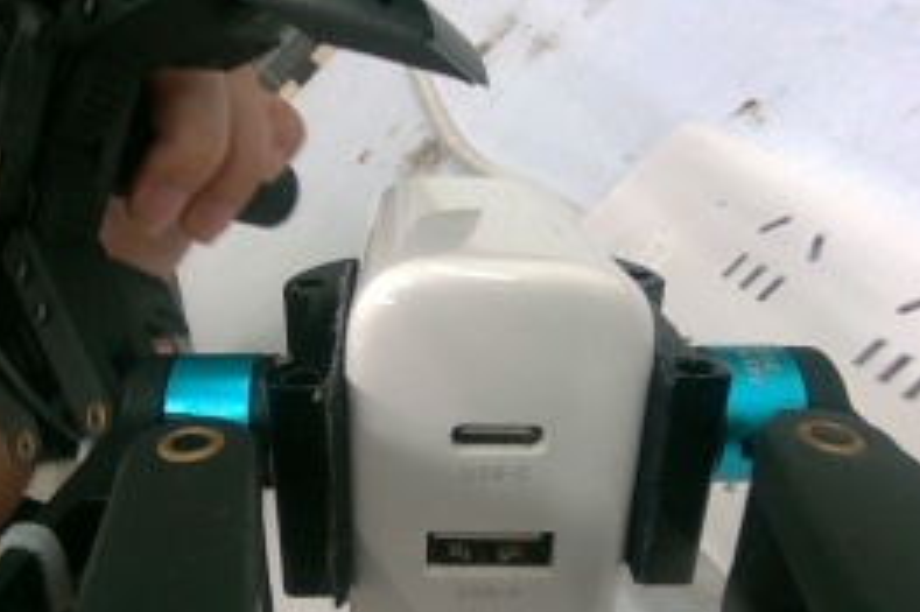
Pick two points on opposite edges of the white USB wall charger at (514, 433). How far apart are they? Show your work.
True span ≈ 3.3 cm
Endpoints: (350, 432), (637, 435)
Apparent span = √((637 - 350)² + (435 - 432)²) = 287 px
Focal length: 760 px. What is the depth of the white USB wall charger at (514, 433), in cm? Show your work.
Depth = focal length · true span / apparent span = 760 · 3.3 / 287 = 8.7 cm
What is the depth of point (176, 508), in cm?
6.8
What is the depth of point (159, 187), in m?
0.196
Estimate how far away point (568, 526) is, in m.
0.090
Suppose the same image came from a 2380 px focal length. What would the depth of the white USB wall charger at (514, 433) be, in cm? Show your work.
Depth = focal length · true span / apparent span = 2380 · 3.3 / 287 = 27.4 cm
